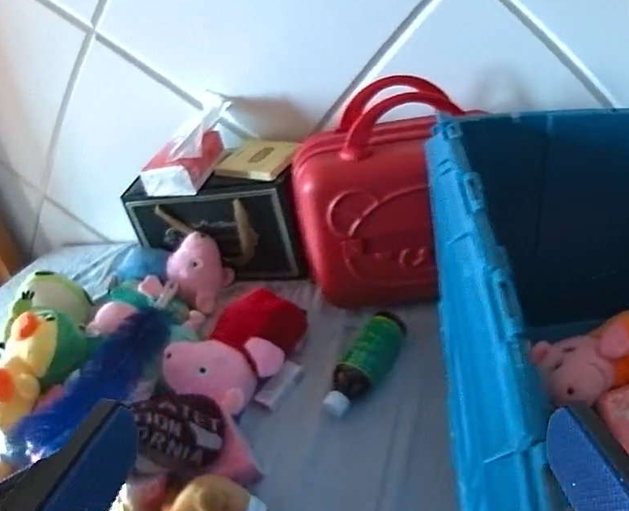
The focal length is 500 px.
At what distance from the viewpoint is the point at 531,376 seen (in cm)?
22.4

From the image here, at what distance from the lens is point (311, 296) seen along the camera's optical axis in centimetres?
75.3

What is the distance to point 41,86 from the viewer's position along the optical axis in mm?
825

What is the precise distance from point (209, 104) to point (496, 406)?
689 mm

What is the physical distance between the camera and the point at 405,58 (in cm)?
67.0

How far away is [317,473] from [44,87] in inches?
32.59

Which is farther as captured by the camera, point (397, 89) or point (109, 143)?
point (109, 143)

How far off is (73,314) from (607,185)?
0.778 meters

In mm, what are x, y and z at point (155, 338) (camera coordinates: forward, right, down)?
(588, -196, 102)

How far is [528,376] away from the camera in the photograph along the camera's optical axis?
0.733 ft

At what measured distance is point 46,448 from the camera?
0.380 metres

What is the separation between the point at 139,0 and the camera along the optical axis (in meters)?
0.688

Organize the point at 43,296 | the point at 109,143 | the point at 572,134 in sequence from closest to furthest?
the point at 572,134 → the point at 43,296 → the point at 109,143

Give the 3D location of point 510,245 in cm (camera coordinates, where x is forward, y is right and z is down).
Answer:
(55.8, 23.0, -1.2)

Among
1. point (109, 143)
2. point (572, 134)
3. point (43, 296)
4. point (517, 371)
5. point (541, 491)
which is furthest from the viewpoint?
point (109, 143)

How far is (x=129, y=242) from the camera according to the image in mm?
1014

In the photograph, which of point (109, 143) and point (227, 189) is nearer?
point (227, 189)

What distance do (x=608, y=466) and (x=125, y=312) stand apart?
0.645 m

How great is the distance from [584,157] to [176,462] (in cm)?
52.9

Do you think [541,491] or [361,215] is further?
[361,215]

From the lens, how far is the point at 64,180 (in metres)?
0.960

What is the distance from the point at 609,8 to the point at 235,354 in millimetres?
679

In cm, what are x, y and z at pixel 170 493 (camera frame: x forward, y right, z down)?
(44.5, -14.6, 23.5)
